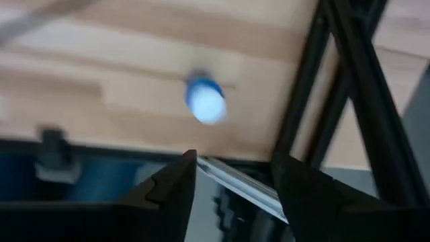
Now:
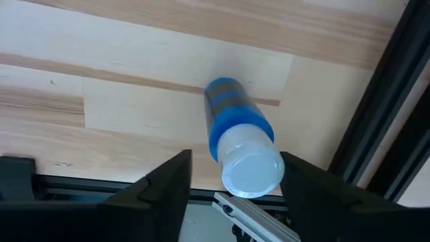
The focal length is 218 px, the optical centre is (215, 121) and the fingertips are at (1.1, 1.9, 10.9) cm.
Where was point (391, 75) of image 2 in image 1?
[306, 66]
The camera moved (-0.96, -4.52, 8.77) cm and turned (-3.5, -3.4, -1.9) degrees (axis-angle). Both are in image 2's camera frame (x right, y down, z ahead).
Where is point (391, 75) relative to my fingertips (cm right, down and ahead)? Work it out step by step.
Same point in image 1: (306, 66)
Lens distortion: small
Without the rotation = (306, 66) rotated by (3.5, 3.4, 1.9) degrees = (325, 53)
Disparity in x = 325 - 391 = -66 px
Pixels from centre = 325 - 215 = 110 px
Depth = (focal length * move right - pixels from centre * move ahead) / disparity = (218 * (-0.96) - 110 * 8.77) / (-66) = (-209.28 - 964.7) / (-66) = -1173.98 / (-66) = 17.8 cm
Right of the camera = (x - centre x) * depth / focal length = (391 - 215) * 17.8 / 218 = 14.4 cm
Down from the camera = (y - centre y) * depth / focal length = (75 - 121) * 17.8 / 218 = -3.8 cm
Offset = (right, down, depth) - fingertips = (14.4, -3.8, 17.8) - (1.1, 1.9, 10.9) = (13.3, -5.7, 6.9) cm
Between the fingers? no
